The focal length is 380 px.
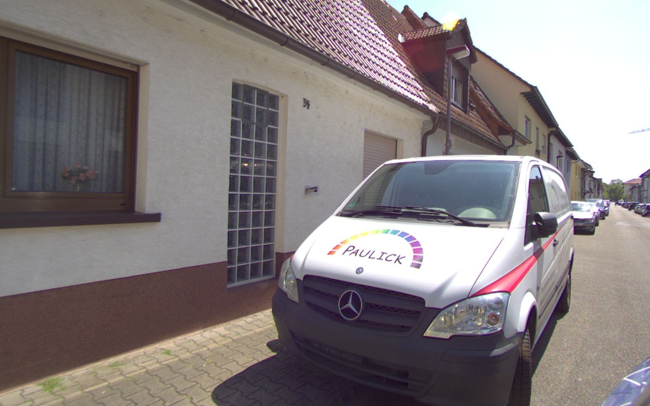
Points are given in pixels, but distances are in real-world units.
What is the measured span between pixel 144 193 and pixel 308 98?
2.56 m

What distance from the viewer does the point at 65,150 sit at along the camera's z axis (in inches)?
132

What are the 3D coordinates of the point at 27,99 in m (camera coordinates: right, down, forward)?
(-2.41, -0.81, 3.10)

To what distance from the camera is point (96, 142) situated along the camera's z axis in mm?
3611

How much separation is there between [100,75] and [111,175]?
90 centimetres

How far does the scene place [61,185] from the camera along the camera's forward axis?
338 cm

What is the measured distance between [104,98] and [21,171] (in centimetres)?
93

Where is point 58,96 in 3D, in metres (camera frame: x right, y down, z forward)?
(-2.31, -0.89, 3.31)

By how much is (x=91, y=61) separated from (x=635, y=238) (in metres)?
18.6

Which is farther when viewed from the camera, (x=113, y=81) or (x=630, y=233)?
(x=630, y=233)

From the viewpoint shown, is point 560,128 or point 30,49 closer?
point 30,49

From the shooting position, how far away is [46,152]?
3.29 metres

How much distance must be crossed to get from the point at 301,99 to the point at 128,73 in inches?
86.3

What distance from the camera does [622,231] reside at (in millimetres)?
18280

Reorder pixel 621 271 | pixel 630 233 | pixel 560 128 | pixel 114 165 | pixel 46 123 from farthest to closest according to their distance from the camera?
pixel 560 128
pixel 630 233
pixel 621 271
pixel 114 165
pixel 46 123

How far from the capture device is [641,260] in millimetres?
9481

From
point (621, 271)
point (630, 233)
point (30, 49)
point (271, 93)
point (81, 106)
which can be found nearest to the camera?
point (30, 49)

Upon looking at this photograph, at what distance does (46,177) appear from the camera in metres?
3.30

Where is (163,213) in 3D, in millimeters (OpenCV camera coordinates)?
(-1480, 86, 3518)

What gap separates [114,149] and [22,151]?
0.76 meters

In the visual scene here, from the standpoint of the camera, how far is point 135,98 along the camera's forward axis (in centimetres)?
353

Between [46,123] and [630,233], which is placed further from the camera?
[630,233]

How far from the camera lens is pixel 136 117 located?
139 inches
